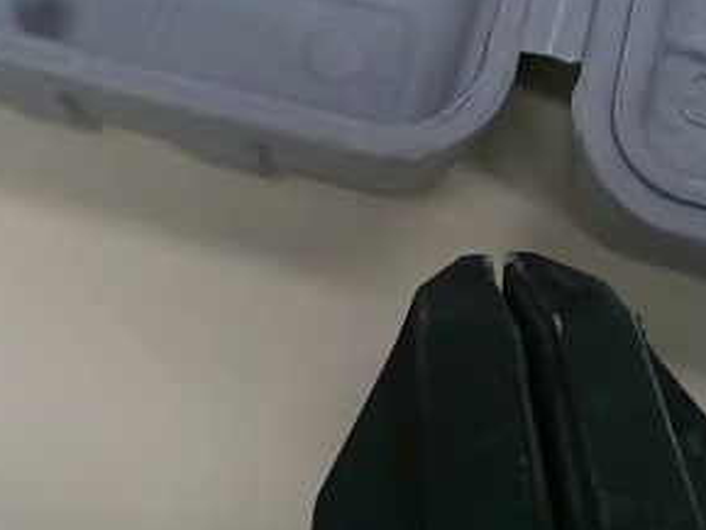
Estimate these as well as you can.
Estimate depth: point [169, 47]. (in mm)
135

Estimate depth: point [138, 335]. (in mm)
124

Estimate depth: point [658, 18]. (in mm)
113

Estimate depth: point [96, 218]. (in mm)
129

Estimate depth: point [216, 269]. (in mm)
126

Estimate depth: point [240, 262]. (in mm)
126

